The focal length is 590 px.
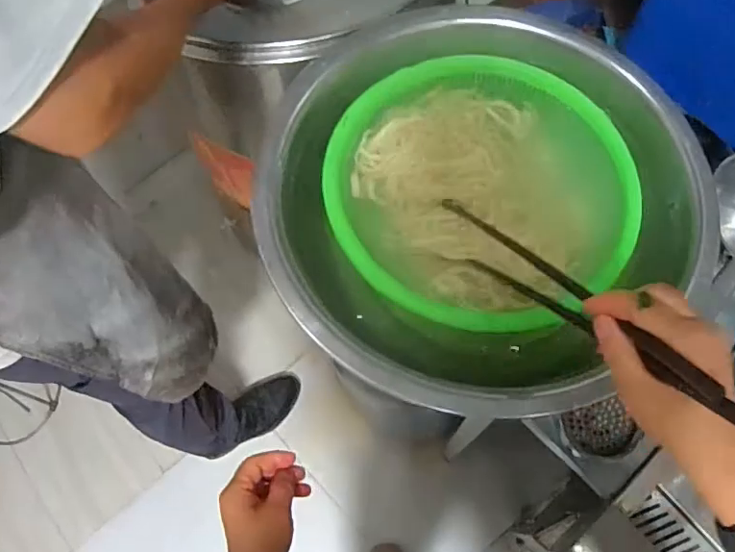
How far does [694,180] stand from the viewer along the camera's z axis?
500mm

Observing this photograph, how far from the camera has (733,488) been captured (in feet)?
0.856

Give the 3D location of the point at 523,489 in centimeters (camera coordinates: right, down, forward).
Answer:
(33.5, 46.5, 119.5)

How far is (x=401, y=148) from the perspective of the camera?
23.12 inches

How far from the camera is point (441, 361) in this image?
498mm

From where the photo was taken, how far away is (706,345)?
276mm

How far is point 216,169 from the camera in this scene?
2.987 feet

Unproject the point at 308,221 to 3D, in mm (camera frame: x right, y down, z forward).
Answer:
(-56, -51, 557)

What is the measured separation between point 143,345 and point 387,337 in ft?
1.098

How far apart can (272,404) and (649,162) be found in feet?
3.327

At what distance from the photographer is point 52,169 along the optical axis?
471mm

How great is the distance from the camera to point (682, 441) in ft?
0.913

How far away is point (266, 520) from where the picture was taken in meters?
0.416

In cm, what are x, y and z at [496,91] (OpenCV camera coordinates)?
(13.7, -20.2, 60.9)
